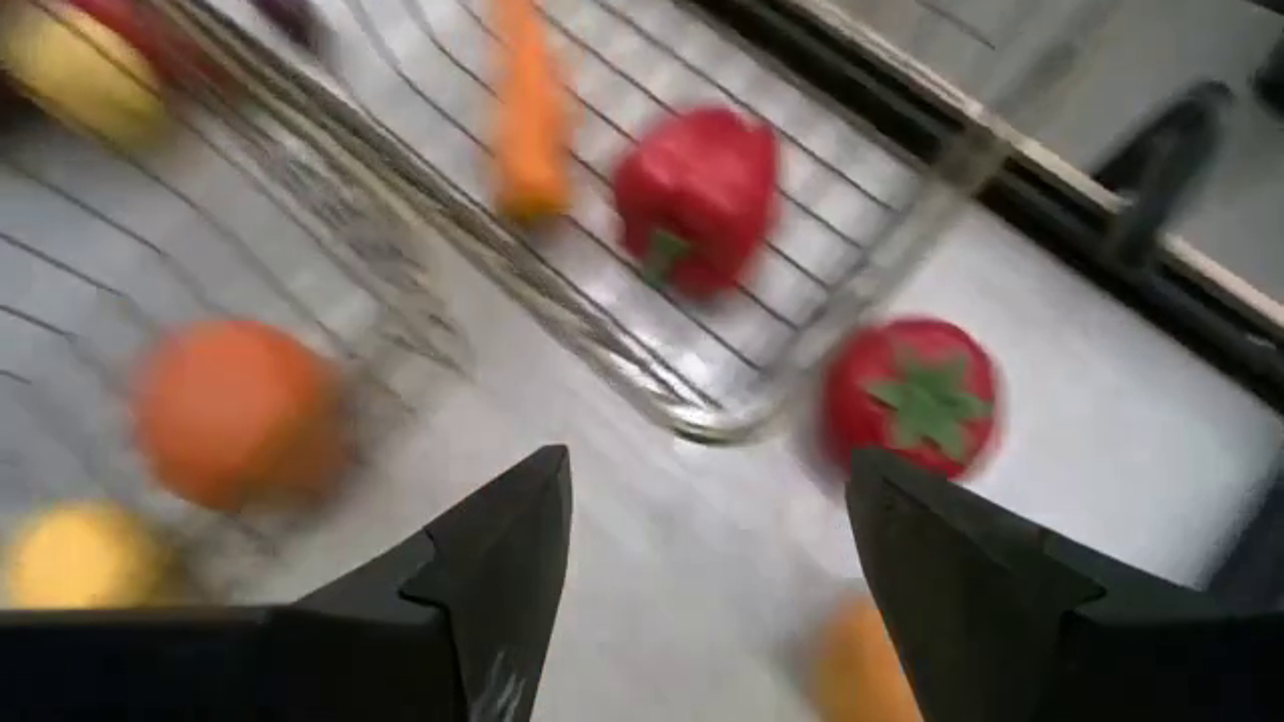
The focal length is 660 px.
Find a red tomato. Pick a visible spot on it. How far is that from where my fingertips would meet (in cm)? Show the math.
Where the fingertips would meet: pixel (714, 477), depth ≈ 10.9 cm
Red tomato: pixel (913, 394), depth ≈ 23.7 cm
Ahead = object depth − fingertip depth = 23.7 − 10.9 = 12.8 cm
Right of the fingertips ≈ 8.4 cm
Down from the fingertips ≈ -0.8 cm
Straight-line distance = √(ahead² + right² + down²) = √(12.8² + 8.4² + (-0.8)²) = 15.3 cm
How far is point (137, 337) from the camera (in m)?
0.312
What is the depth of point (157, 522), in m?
0.290
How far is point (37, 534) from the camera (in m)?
0.249
